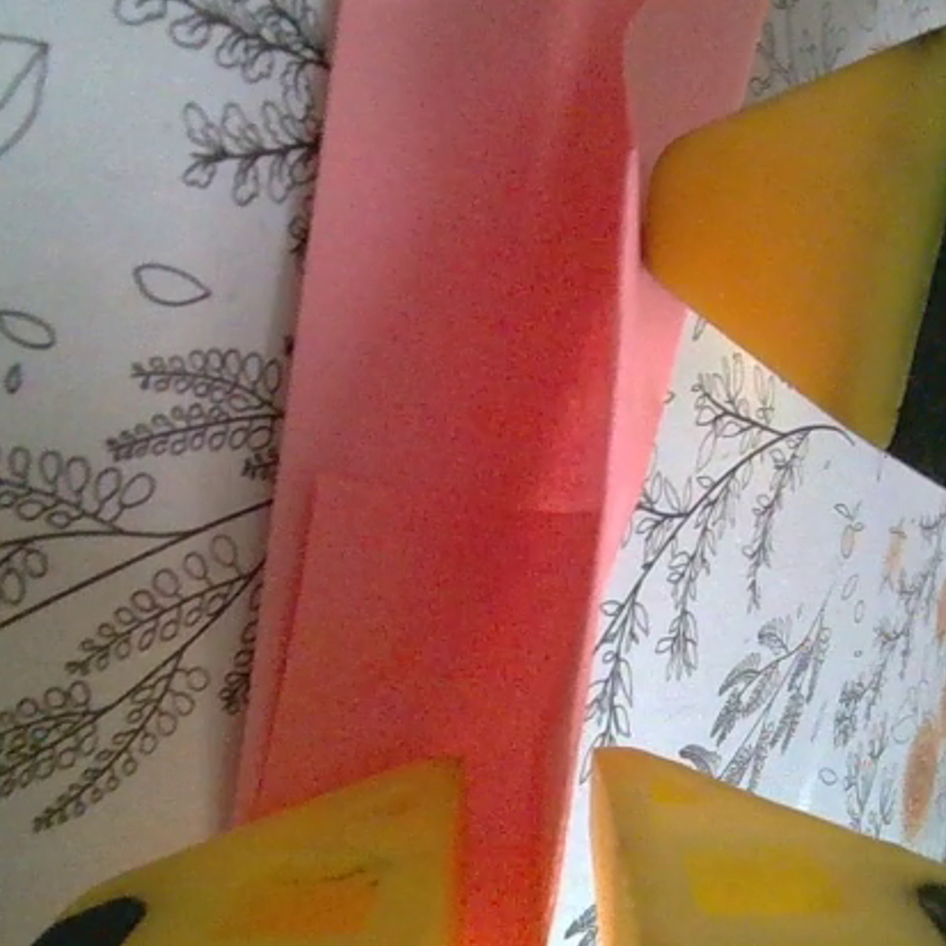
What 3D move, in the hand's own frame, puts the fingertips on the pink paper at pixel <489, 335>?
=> 5 millimetres left; 42 millimetres up; 27 millimetres forward.
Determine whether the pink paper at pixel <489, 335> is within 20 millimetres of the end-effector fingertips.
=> No.
